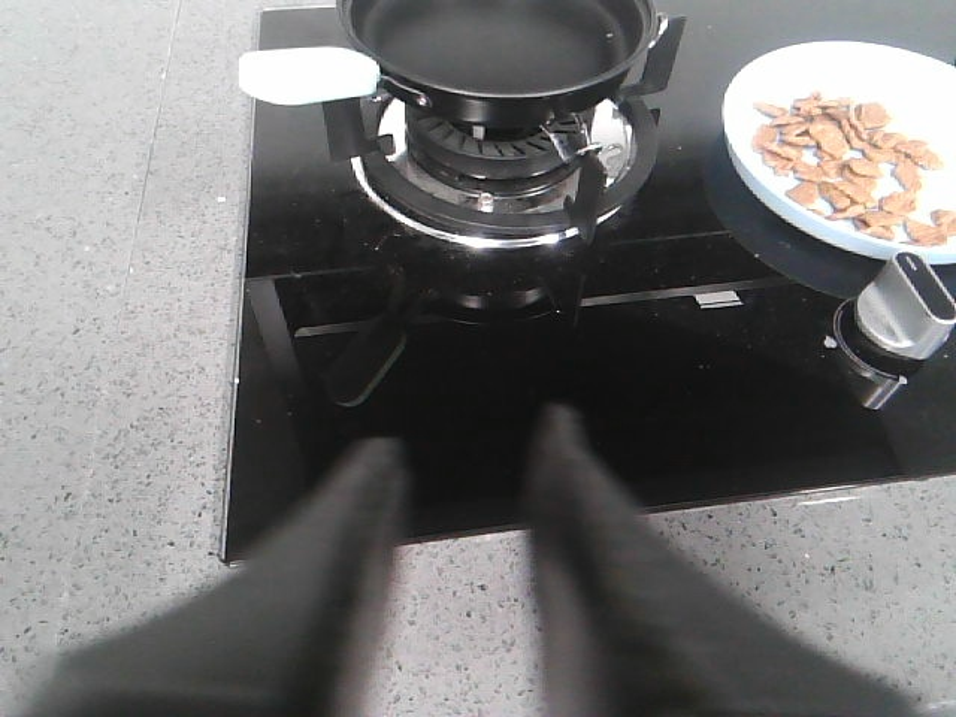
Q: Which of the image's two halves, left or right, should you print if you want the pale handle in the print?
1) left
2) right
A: 1
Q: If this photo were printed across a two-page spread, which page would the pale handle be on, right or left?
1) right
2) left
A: 2
